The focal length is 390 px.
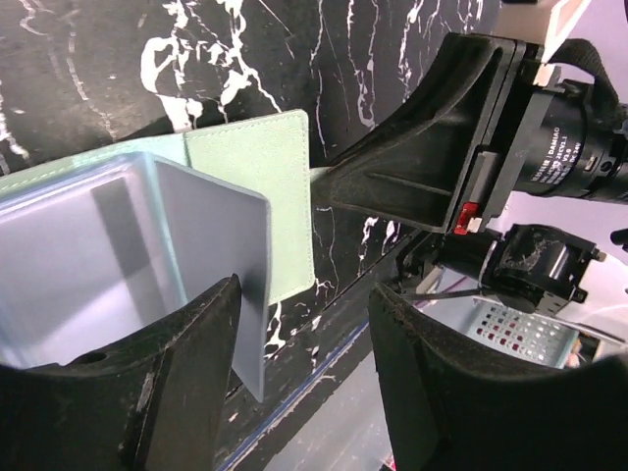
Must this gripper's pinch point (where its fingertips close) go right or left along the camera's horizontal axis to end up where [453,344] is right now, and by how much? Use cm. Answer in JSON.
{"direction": "right", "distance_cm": 3.3}

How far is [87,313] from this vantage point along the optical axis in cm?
15.8

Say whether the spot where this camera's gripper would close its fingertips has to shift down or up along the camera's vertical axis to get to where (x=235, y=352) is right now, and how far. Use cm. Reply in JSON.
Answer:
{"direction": "down", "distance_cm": 2.9}

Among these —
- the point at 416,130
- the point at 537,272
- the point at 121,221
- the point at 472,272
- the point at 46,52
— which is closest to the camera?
the point at 46,52

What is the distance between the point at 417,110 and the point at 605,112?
96 millimetres

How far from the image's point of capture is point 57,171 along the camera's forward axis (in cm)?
13.4

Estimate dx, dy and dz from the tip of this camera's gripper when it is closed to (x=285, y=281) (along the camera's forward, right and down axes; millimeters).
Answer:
(64, -10, 5)

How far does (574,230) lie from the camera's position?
24.43 inches

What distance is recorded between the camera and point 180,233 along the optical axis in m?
0.163

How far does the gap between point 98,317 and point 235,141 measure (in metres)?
0.095

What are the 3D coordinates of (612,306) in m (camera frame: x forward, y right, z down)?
(0.339, 0.273, 0.061)

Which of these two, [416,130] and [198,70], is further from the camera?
[416,130]

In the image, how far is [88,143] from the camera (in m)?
0.141

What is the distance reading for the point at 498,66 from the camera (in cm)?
17.6

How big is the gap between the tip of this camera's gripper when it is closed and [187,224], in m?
0.053

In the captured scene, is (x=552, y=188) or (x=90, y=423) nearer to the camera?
(x=90, y=423)

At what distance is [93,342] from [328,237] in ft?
0.551

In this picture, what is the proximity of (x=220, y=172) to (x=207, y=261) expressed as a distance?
41mm

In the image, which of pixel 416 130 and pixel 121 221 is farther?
pixel 416 130

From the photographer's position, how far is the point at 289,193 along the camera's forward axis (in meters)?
0.190

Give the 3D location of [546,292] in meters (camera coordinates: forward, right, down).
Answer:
(0.361, 0.226, 0.052)

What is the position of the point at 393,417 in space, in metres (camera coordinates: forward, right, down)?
(0.104, 0.024, 0.049)

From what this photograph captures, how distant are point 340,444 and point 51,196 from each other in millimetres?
457

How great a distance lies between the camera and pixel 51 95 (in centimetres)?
12.7

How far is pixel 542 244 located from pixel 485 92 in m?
0.253

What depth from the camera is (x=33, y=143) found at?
12.8cm

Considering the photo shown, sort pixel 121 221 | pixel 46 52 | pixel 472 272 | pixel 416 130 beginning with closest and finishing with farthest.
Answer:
1. pixel 46 52
2. pixel 121 221
3. pixel 416 130
4. pixel 472 272
